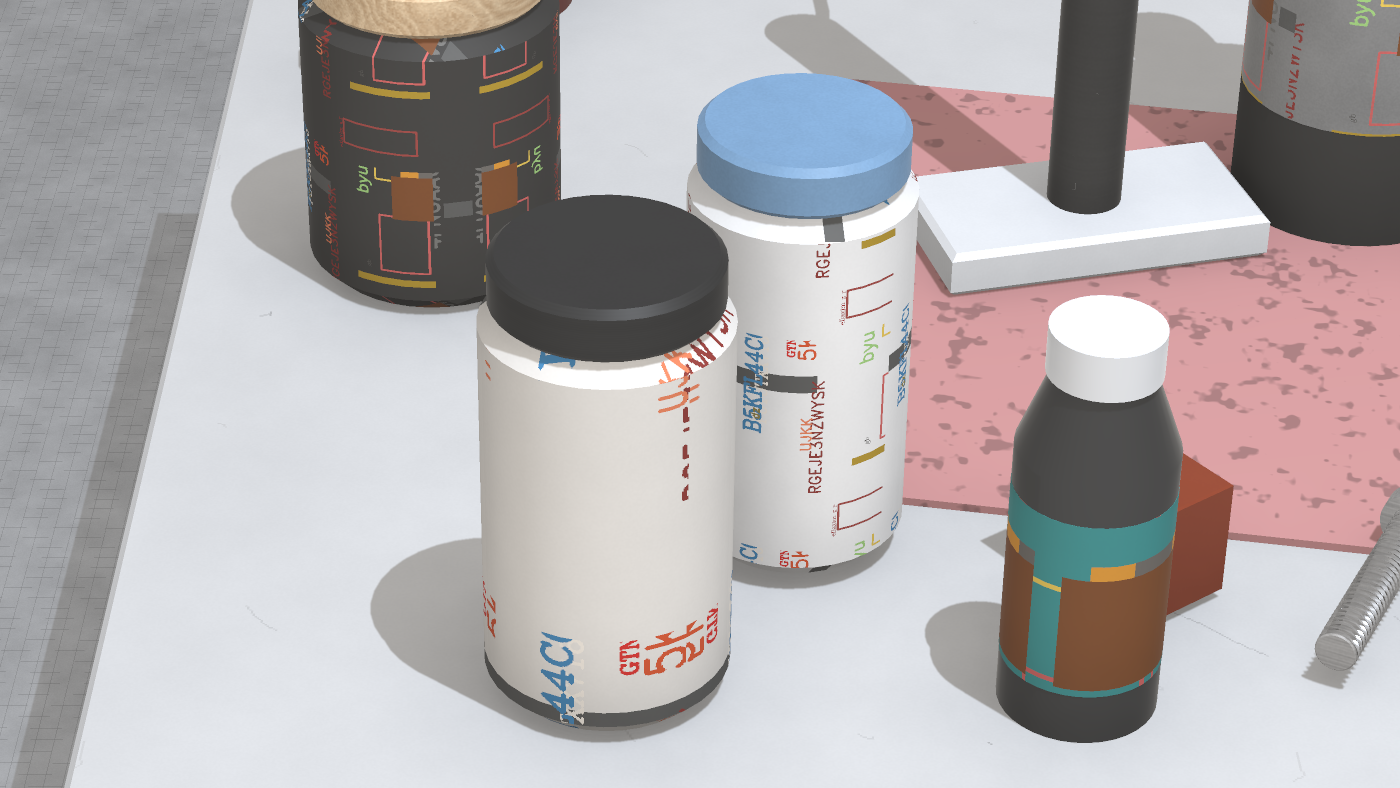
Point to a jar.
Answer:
[607, 460]

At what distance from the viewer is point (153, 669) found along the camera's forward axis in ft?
3.083

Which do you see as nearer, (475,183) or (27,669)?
(475,183)

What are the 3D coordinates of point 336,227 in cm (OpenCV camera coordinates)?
(-11.2, -5.1, 108.9)

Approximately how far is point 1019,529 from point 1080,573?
2.0 centimetres

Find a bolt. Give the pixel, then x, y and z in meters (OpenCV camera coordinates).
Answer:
(1364, 596), at (0.178, 0.054, 0.946)

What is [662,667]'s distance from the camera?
906 millimetres

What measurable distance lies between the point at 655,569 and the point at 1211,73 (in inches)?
16.87

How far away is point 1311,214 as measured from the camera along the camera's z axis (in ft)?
3.711

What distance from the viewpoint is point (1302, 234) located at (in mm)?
1136

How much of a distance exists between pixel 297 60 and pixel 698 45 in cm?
14.2

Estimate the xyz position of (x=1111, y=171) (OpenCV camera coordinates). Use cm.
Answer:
(13.0, -7.0, 111.1)

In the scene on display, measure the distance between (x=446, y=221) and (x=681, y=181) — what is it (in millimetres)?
118

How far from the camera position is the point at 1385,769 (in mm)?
911

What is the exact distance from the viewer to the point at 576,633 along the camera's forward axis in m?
0.896

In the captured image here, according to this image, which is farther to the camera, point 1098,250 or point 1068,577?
point 1098,250

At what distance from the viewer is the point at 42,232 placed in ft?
8.516

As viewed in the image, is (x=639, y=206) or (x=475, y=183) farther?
(x=475, y=183)

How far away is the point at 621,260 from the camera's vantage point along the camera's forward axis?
0.869 metres
